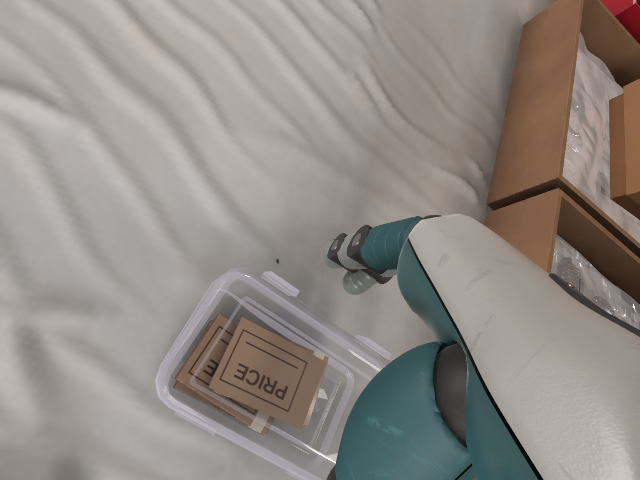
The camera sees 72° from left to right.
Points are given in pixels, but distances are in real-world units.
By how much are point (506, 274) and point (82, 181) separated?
0.188m

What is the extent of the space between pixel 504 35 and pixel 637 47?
0.125 meters

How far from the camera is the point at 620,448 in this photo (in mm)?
62

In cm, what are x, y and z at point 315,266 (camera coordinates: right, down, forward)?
(-0.3, 1.5, 25.5)

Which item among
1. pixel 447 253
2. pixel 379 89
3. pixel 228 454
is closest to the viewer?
pixel 447 253

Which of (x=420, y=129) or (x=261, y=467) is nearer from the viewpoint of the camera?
(x=261, y=467)

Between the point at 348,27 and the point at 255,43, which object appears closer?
the point at 255,43

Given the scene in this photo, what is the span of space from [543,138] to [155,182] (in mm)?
271

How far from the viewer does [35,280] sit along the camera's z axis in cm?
18.8

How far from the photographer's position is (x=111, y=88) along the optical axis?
0.729 ft

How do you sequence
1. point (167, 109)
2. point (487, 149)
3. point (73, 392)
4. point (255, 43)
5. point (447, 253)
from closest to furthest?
point (447, 253)
point (73, 392)
point (167, 109)
point (255, 43)
point (487, 149)

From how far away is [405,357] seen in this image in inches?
4.03

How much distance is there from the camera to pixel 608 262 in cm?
33.2

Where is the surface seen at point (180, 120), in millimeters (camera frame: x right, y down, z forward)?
(-75, -64, 237)

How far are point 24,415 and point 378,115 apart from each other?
0.847ft

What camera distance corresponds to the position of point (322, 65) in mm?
296

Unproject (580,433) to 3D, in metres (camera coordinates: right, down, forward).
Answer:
(0.039, 0.029, 0.066)

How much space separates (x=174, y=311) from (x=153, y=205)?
0.053 metres

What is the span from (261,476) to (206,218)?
0.131 metres

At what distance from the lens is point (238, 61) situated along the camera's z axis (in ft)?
0.861

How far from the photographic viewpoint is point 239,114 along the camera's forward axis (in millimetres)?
255

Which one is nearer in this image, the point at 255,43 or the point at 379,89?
the point at 255,43

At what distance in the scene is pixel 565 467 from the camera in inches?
2.57
